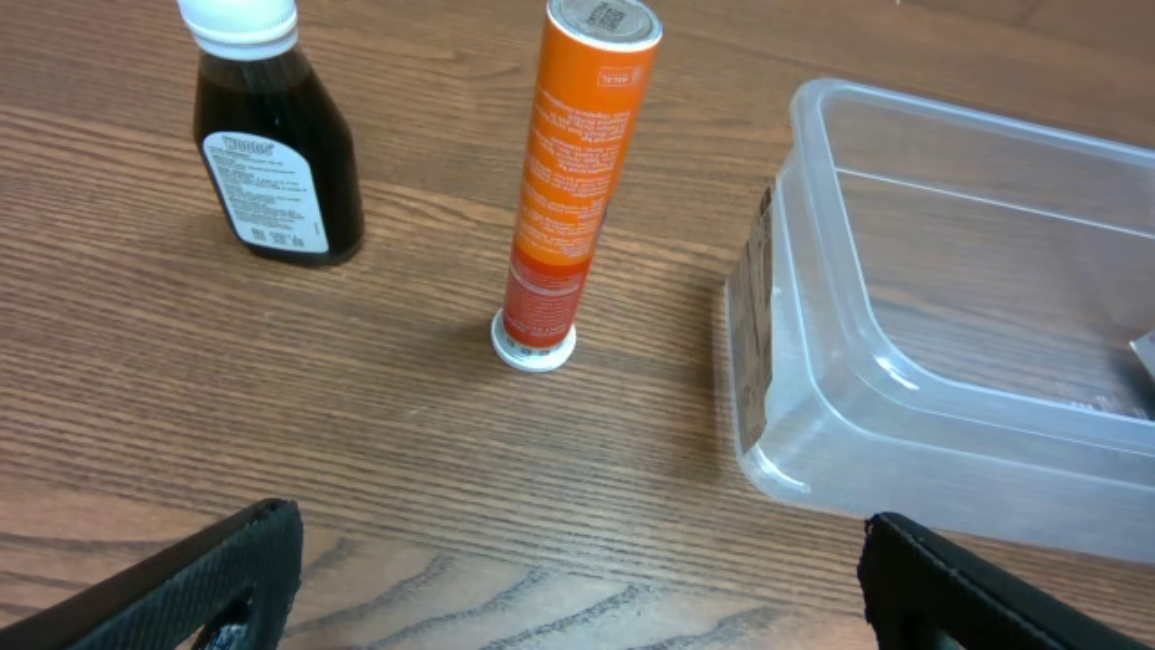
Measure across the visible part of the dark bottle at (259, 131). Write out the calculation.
Physical size ≈ 4.7 cm
Opposite edges: (196, 140), (343, 121)
Apparent size = √((343 - 196)² + (140 - 121)²) = 148 px
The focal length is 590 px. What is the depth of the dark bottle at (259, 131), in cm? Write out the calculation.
Depth = focal length · physical size / apparent size = 590 · 4.7 / 148 = 18.7 cm
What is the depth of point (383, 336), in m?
0.232
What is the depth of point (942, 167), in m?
0.225
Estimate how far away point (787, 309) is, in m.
0.189
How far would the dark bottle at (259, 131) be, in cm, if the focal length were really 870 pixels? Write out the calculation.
Depth = focal length · physical size / apparent size = 870 · 4.7 / 148 = 27.6 cm
